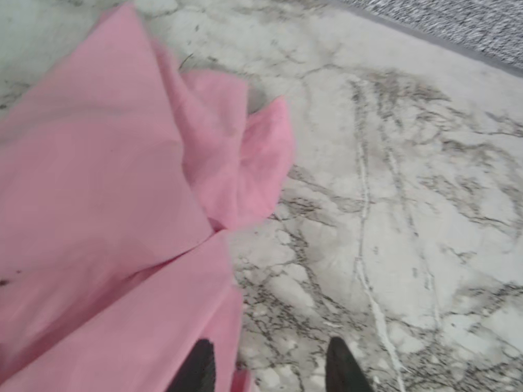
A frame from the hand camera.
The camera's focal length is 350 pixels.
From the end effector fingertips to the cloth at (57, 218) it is 10.9 cm.
